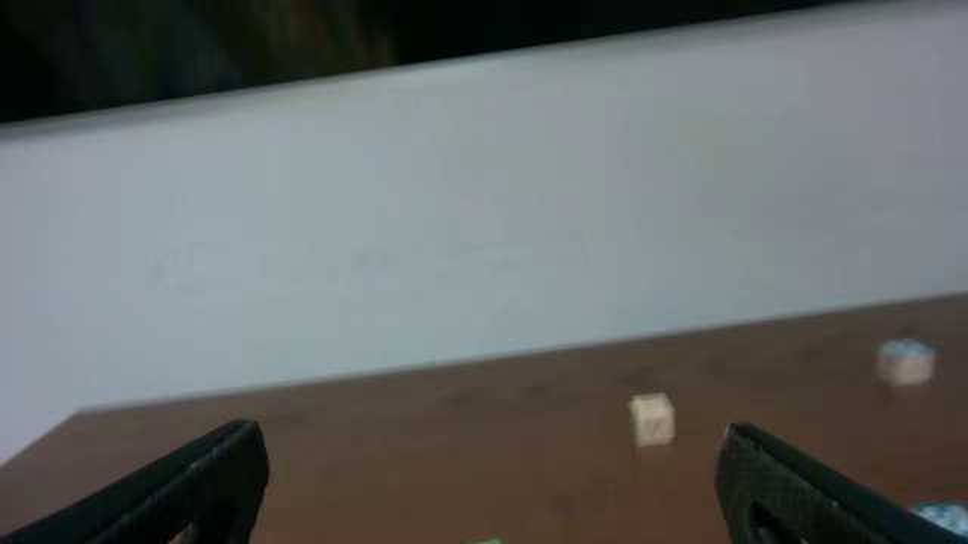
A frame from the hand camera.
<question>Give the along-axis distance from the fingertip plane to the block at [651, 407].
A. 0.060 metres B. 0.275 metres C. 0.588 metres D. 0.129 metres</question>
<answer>B</answer>
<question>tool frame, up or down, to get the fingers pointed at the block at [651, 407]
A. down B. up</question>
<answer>A</answer>
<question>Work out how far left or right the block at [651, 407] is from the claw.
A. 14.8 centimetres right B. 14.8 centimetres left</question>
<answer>A</answer>
